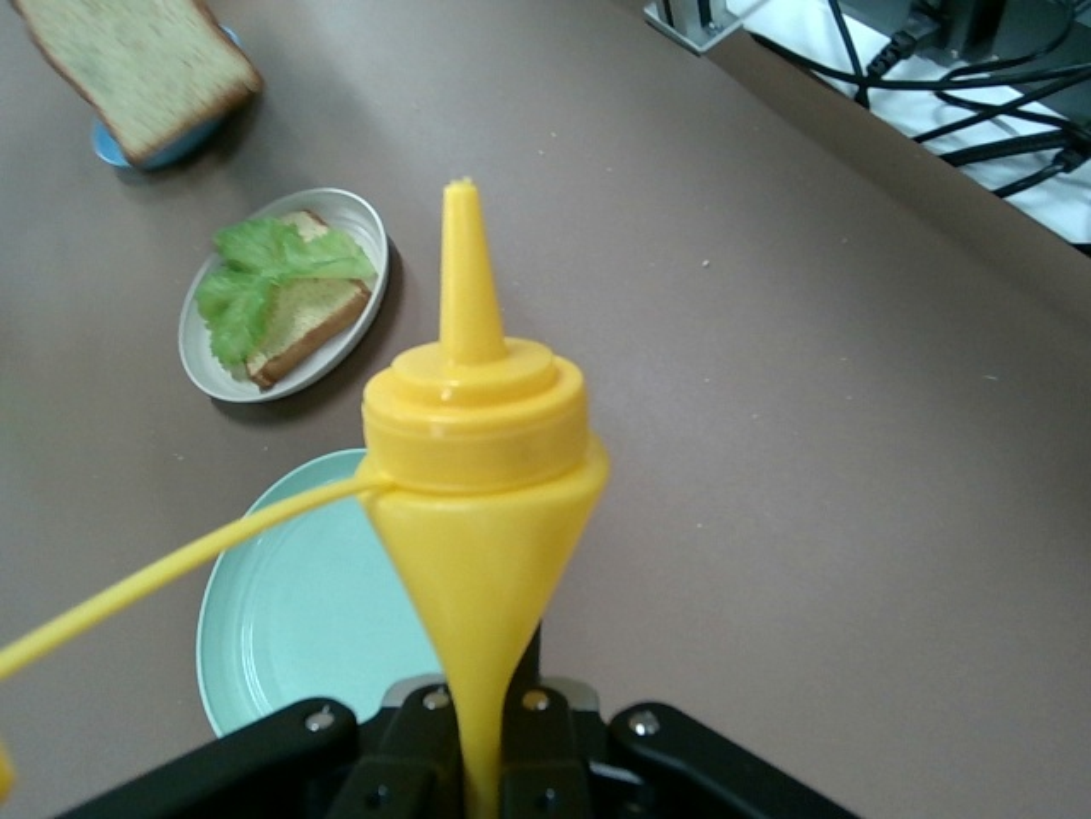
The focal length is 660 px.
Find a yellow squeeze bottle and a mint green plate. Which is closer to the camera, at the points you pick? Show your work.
Yellow squeeze bottle: at (483, 447), depth ≈ 10.3 cm
Mint green plate: at (309, 615), depth ≈ 42.2 cm
Comparison: 10.3 < 42.2
Closer: yellow squeeze bottle
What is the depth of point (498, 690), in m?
0.115
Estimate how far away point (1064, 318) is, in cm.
34.6
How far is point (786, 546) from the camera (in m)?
0.347
